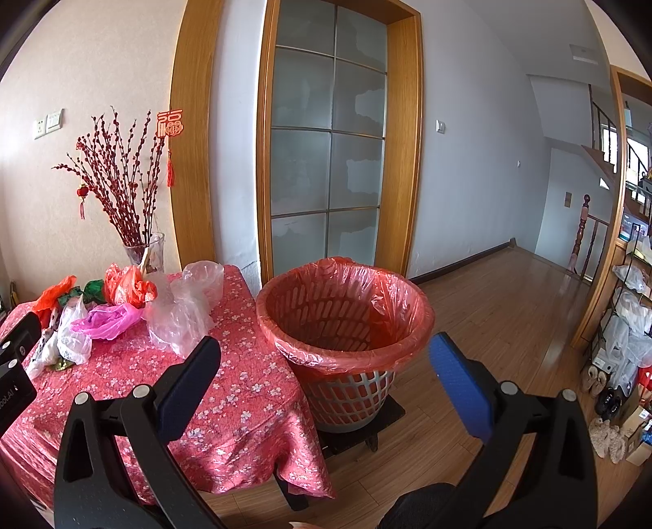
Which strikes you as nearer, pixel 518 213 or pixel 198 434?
pixel 198 434

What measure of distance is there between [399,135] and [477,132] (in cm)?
93.1

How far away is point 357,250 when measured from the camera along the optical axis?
186.6 centimetres

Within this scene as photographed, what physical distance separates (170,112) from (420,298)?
25.33 inches

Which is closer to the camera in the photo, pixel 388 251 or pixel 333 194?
pixel 333 194

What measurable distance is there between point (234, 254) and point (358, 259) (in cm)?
105.1

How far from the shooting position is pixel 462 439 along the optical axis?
0.72m

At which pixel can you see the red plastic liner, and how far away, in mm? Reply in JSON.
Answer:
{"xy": [346, 322], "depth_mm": 564}

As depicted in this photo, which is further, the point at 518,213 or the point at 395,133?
the point at 518,213

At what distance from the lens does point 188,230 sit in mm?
909

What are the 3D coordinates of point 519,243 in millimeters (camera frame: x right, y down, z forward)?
(3232, -363, 3257)

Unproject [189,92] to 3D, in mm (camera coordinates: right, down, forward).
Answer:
(-521, -659, 688)

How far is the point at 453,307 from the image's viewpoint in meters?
1.63

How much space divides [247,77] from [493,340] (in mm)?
1922

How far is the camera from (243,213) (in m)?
1.03

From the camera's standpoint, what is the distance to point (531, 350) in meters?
1.14

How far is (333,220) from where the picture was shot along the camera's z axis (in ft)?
5.44

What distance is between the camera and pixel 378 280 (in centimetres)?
50.4
